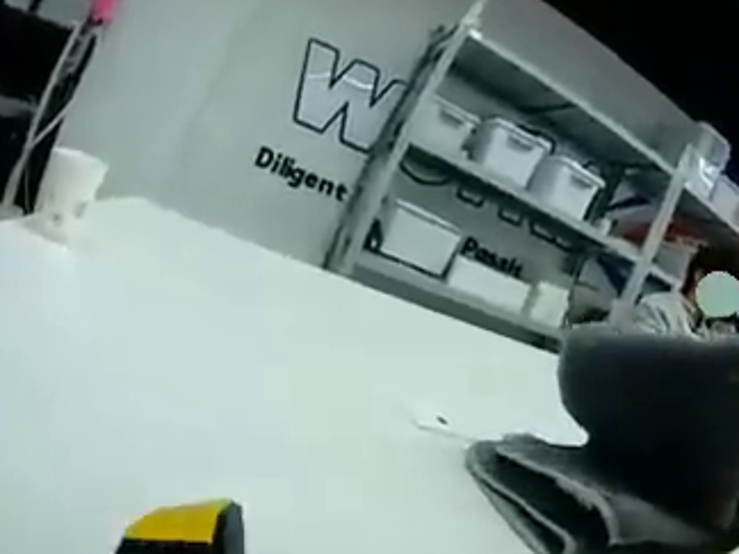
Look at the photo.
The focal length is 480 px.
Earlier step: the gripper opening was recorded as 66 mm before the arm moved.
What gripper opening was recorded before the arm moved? The recorded gripper opening was 66 mm.
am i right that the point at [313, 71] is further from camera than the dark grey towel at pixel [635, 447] Yes
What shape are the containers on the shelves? Roughly rectangular boxes
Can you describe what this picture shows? A tilted view across a white table with folded dark grey cloth on the right, a white cup-like object at the far left, and metal shelves holding white bins in front of a wall with lettering.
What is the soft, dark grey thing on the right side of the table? It is a folded piece of cloth that looks like a towel.
